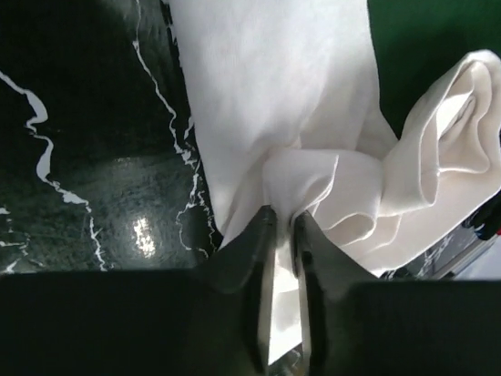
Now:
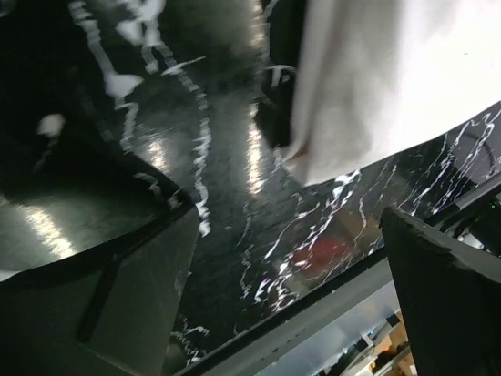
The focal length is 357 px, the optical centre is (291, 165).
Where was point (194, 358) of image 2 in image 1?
out of view
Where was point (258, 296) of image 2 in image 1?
out of view
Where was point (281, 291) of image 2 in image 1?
out of view
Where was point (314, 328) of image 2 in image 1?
out of view
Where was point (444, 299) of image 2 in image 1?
on the gripper
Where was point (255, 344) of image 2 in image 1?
out of view
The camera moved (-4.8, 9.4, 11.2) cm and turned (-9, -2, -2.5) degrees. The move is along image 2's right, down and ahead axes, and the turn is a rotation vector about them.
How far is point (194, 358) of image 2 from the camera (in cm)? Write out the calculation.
In image 1: out of view, so can't triangulate
Estimated depth ≈ 27.9 cm
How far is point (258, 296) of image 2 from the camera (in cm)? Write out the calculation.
In image 1: out of view, so can't triangulate
Estimated depth ≈ 26.7 cm
